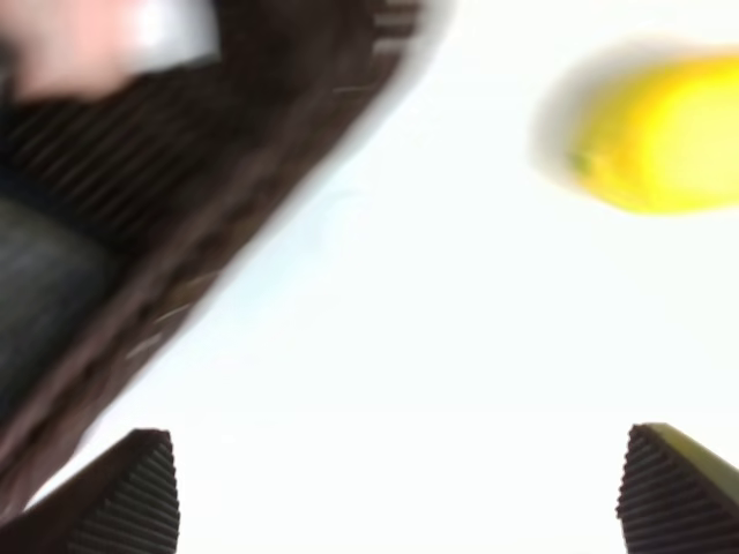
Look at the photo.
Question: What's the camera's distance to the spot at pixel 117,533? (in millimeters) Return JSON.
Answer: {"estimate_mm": 97}

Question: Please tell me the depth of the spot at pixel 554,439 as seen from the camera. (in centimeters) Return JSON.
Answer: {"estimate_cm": 24.7}

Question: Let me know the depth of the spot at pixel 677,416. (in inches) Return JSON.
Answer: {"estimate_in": 9.9}

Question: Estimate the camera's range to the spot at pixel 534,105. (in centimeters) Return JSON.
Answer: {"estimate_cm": 22.8}

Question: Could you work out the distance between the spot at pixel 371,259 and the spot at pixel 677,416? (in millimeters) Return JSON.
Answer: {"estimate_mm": 123}

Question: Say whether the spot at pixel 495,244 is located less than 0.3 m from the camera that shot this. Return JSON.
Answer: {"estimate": true}

